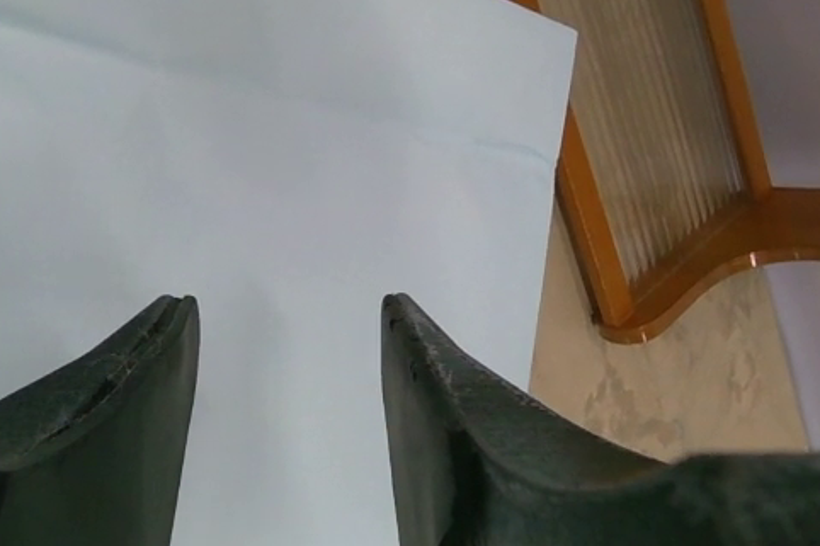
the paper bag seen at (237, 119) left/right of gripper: Left
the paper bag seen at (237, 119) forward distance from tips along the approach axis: 0.074 meters
